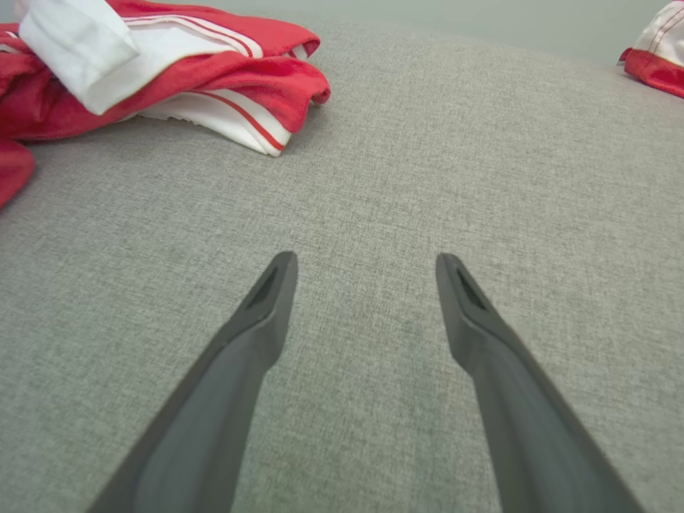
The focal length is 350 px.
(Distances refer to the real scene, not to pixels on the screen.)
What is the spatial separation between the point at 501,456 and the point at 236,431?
51 millimetres

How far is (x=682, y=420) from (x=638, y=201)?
4.18 inches

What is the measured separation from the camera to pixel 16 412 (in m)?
0.115

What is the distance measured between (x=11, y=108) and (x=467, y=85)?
0.263 meters

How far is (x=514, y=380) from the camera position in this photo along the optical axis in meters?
0.066

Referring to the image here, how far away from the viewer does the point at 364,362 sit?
122 millimetres

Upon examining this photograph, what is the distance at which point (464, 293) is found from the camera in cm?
8.7

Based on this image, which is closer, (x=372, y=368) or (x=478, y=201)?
(x=372, y=368)

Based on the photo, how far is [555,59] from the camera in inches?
11.31

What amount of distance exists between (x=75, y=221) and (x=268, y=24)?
0.536 ft

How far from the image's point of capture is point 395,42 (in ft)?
0.939

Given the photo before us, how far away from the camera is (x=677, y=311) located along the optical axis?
0.433 feet

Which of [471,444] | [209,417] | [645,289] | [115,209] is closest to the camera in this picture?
[209,417]

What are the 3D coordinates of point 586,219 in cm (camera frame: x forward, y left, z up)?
(15.9, -11.5, 1.7)

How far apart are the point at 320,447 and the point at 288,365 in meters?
0.028

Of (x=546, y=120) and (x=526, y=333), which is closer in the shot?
(x=526, y=333)

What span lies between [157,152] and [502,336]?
188 millimetres

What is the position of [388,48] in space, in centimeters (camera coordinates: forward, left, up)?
(27.4, -3.8, 16.9)

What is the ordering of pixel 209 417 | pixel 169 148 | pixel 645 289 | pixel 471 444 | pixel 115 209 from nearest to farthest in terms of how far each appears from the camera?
pixel 209 417 → pixel 471 444 → pixel 645 289 → pixel 115 209 → pixel 169 148

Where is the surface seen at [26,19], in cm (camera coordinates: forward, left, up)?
(14.9, 14.3, 10.8)

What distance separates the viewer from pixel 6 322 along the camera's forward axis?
0.131 metres

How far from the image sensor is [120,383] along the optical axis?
0.119 m

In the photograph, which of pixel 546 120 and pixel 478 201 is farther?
pixel 546 120
